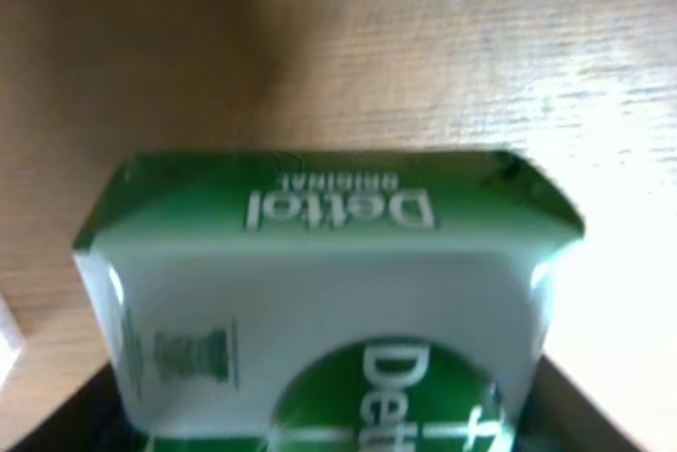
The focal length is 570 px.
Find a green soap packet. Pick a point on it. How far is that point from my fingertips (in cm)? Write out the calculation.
Where the fingertips would meet: pixel (306, 356), depth ≈ 9.5 cm
Green soap packet: pixel (318, 283), depth ≈ 6.0 cm
Ahead = object depth − fingertip depth = 6.0 − 9.5 = -3.5 cm
Right of the fingertips ≈ 0.1 cm
Down from the fingertips ≈ -2.1 cm
Distance = √(ahead² + right² + down²) = √((-3.5)² + 0.1² + (-2.1)²) = 4.1 cm
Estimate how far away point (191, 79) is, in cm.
12.8
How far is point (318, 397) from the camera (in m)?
0.065
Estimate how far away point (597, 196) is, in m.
0.144
